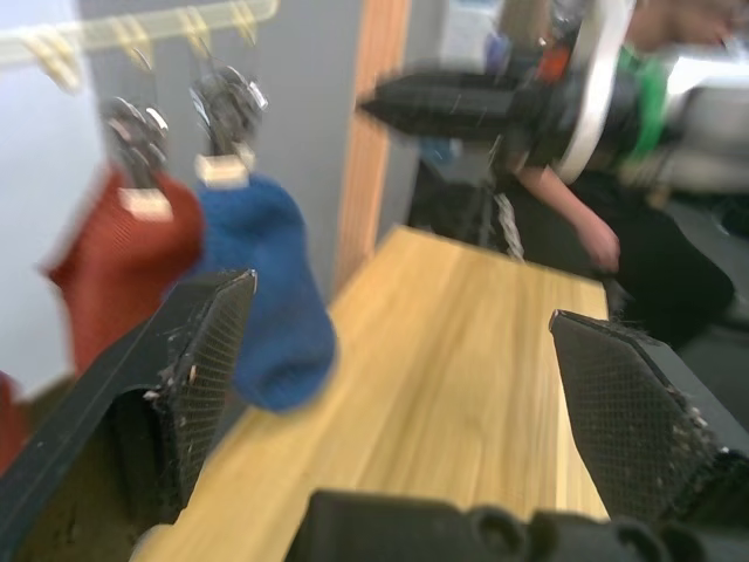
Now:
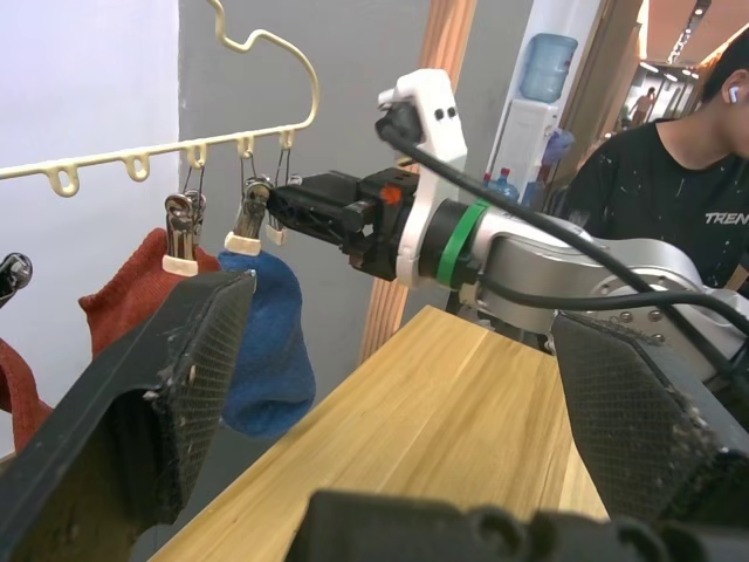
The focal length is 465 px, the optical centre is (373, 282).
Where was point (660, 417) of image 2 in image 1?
on the gripper
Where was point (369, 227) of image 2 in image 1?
moved
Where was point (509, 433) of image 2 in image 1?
[501, 344]
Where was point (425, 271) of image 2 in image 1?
moved
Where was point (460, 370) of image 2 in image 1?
[441, 289]
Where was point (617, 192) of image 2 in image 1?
hidden
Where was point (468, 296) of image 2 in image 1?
moved
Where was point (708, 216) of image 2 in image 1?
hidden
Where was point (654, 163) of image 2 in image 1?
hidden
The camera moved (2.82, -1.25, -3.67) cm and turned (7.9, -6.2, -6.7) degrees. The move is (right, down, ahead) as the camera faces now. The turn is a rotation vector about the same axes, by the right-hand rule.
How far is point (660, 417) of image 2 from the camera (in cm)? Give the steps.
Same point in image 1: it moves with the camera, so can't triangulate
Estimated depth ≈ 6.8 cm
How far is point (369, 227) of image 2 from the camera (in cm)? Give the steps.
Same point in image 1: it moved, so can't triangulate
Estimated depth ≈ 26.5 cm
